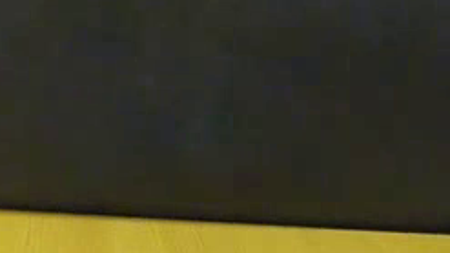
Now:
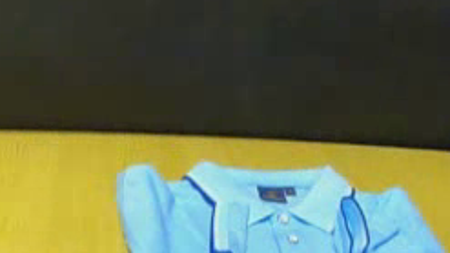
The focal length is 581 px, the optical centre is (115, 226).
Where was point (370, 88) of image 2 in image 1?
[371, 155]
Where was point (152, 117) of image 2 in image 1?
[68, 190]
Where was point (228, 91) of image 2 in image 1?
[176, 158]
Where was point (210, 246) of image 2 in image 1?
out of view
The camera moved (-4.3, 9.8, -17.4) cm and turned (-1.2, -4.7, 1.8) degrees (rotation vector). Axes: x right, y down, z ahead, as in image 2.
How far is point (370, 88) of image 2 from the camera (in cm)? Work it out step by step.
In image 1: (371, 155)
Lens distortion: too large to triangulate
Depth ≈ 62.4 cm
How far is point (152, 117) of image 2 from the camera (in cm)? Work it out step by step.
In image 1: (68, 190)
Lens distortion: too large to triangulate
Depth ≈ 65.1 cm
